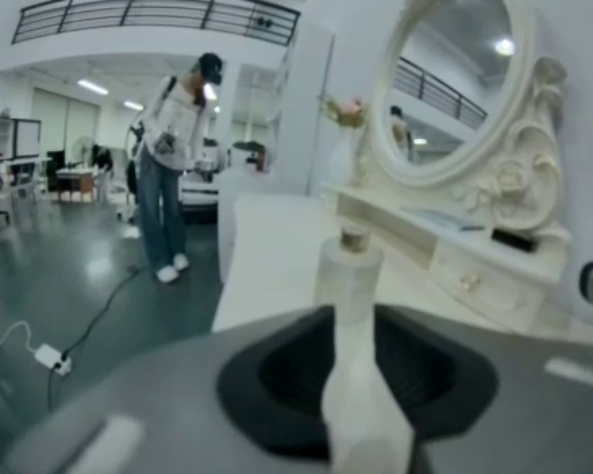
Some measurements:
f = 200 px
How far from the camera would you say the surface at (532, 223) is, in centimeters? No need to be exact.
18 cm.
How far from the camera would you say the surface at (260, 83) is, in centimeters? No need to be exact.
309 cm.
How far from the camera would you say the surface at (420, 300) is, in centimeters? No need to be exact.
24 cm.
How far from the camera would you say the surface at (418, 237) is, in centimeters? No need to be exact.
42 cm.
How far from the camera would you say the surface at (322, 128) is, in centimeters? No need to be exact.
120 cm.
